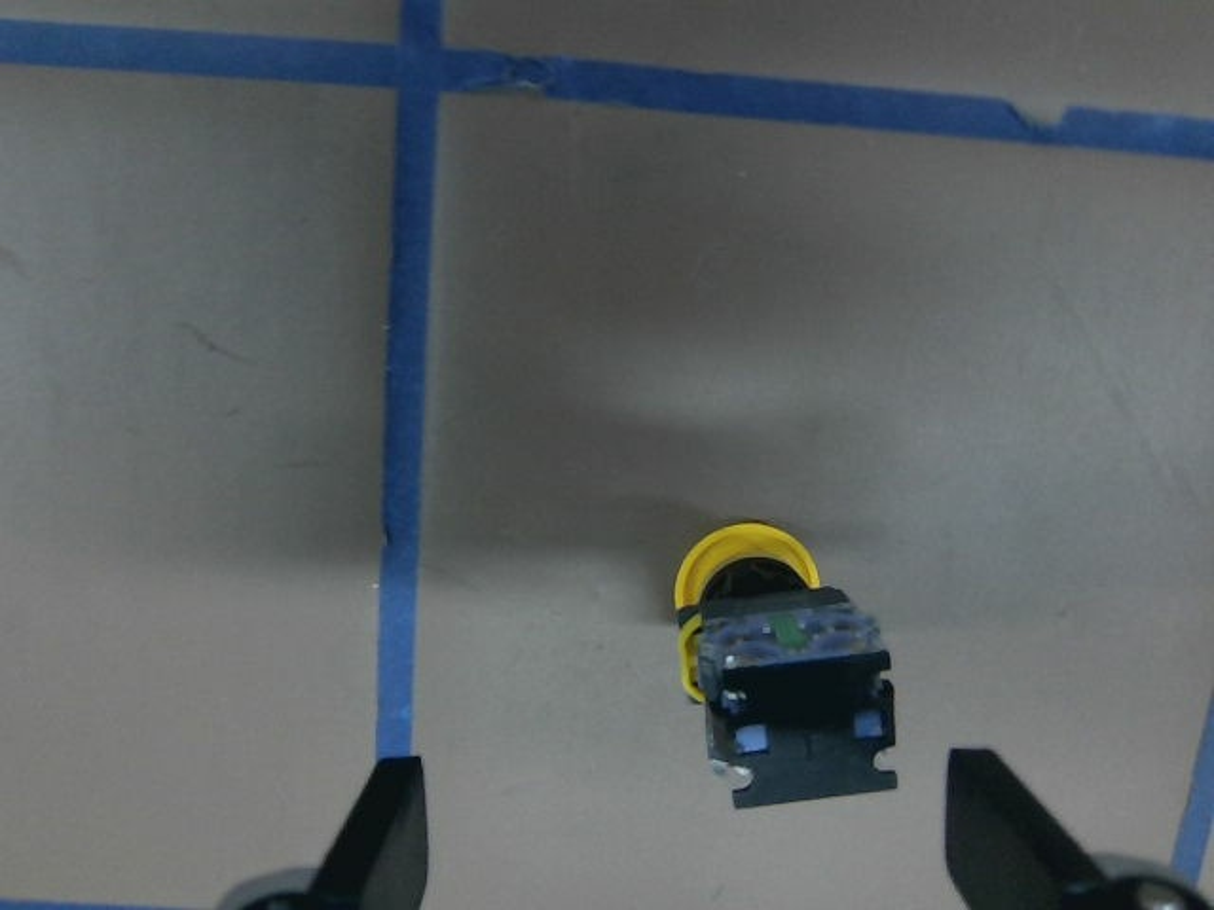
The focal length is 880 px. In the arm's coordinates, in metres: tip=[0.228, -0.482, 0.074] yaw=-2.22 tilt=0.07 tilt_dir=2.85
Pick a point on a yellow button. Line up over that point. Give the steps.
Yellow button: at (786, 666)
Going straight down, the gripper lands at: (651, 612)
Offset right in the image ≈ 0.022 m
Offset up in the image ≈ 0.016 m (as if seen from straight overhead; perspective puts the point's pixel below the landing spot)
Image right, in the arm's axes = (cos(yaw), sin(yaw)) = (cos(-2.22), sin(-2.22)) = (-0.605, -0.797)
Image up, in the arm's axes = (-sin(yaw), cos(yaw)) = (0.797, -0.605)
Move = offset right * image right + offset up * image up = 0.022 * (-0.605, -0.797) + 0.016 * (0.797, -0.605) = (-0.001, -0.027) m
New position = tip + move = (0.228, -0.482) + (-0.001, -0.027) = (0.227, -0.509) m
Length of the move = sqrt((-0.001)^2 + (-0.027)^2) = 0.027 m
Lined up already (within 0.02 m)? 0.027 >= 0.02, so no
